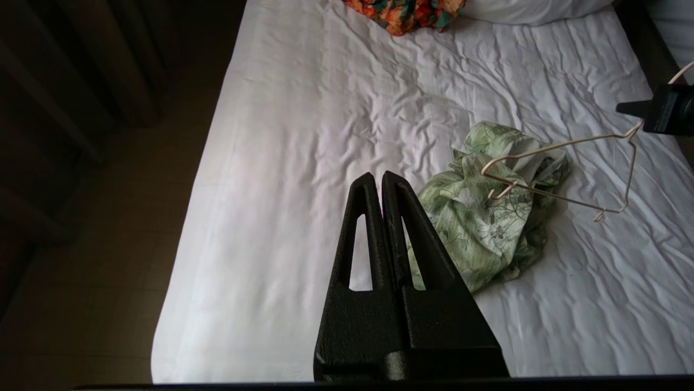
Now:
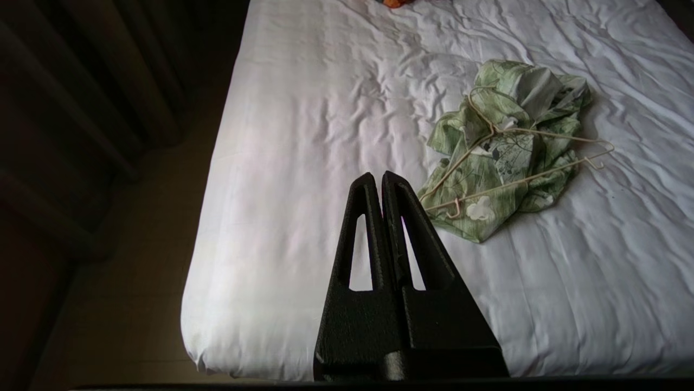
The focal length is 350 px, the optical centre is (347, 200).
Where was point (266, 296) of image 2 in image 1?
[239, 349]
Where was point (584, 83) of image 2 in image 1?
[564, 155]
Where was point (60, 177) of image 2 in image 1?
[21, 154]
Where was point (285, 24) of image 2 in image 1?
[283, 38]
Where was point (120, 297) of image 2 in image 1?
[81, 287]
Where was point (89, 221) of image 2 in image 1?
[51, 202]
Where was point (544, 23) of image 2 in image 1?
[537, 77]
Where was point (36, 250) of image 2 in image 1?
out of view
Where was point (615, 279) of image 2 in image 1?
[559, 357]
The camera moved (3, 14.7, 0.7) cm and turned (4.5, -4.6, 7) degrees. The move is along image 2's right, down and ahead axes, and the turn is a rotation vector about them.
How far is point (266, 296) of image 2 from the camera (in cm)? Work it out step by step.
In image 1: (239, 349)
Lens distortion: small
With the camera's turn undone = (239, 349) rotated by (-4.5, 4.6, -7) degrees = (286, 390)
Parallax in y = 390 - 296 = 94 px
Pixels from centre = 390 - 200 = 190 px
Depth = (focal length * move down - pixels from centre * move ahead) / parallax = (350 * 14.7 - 190 * 0.7) / 94 = (5145 - 133) / 94 = 5012 / 94 = 53.3 cm
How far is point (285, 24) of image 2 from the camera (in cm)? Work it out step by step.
In image 1: (283, 38)
Lens distortion: small
With the camera's turn undone = (283, 38) rotated by (-4.5, 4.6, -7) degrees = (296, 79)
Parallax in y = 79 - 24 = 55 px
Pixels from centre = 79 - 200 = -121 px
Depth = (focal length * move down - pixels from centre * move ahead) / parallax = (350 * 14.7 - (-121) * 0.7) / 55 = (5145 - (-84.7)) / 55 = 5229.7 / 55 = 95.1 cm
